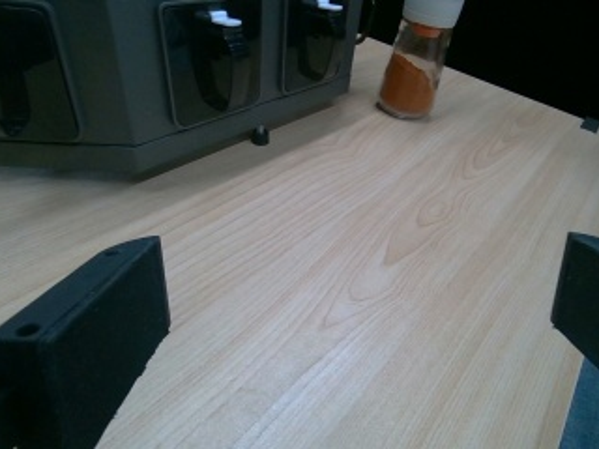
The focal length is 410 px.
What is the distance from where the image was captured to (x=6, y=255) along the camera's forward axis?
0.907ft

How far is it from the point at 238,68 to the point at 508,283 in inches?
10.59

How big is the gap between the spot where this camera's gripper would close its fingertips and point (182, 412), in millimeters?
152

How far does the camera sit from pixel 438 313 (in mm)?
276

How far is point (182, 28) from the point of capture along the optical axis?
0.293 meters

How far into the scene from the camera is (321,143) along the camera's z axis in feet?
1.441

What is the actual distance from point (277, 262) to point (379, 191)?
0.449 feet

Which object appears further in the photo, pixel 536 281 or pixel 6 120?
pixel 536 281

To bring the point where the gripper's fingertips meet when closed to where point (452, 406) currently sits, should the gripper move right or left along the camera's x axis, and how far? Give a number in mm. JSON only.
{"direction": "right", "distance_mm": 71}

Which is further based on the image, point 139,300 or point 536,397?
point 536,397

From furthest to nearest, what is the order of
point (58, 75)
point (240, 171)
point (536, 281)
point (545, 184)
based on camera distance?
point (545, 184)
point (240, 171)
point (536, 281)
point (58, 75)

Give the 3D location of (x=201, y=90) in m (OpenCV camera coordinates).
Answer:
(-0.079, -0.108, 0.330)

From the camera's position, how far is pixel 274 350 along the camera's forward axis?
24.2 cm

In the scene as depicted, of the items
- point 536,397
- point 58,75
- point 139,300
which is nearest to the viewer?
point 139,300

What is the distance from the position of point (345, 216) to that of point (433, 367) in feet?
0.481

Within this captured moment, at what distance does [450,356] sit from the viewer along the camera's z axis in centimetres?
25.1

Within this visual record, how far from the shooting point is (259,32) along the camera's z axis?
33.5cm

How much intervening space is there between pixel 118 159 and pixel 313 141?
20.2 cm

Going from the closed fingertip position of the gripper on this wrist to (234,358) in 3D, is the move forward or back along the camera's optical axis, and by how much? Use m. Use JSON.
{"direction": "forward", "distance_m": 0.124}

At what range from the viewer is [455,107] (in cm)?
56.6

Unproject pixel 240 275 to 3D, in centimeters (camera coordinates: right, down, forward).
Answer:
(-4.1, 3.6, 28.5)

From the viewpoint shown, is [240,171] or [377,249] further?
[240,171]

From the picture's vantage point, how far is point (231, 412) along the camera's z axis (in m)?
0.212

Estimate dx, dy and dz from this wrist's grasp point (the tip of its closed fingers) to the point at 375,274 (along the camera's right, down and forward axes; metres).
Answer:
(0.041, 0.030, 0.187)

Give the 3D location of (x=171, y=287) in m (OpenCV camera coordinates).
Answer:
(-0.084, 0.041, 0.271)

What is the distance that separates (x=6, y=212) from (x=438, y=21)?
0.445 meters
